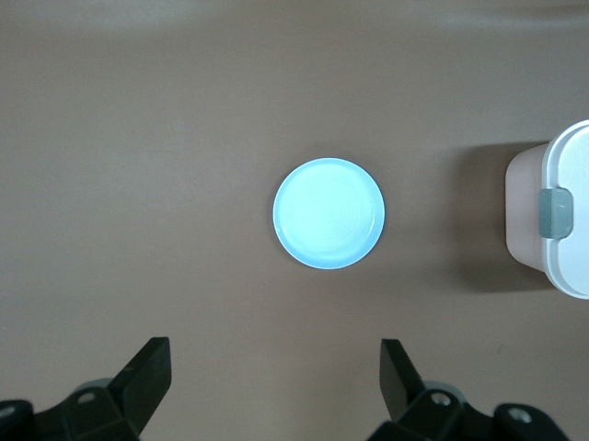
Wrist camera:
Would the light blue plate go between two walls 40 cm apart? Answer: yes
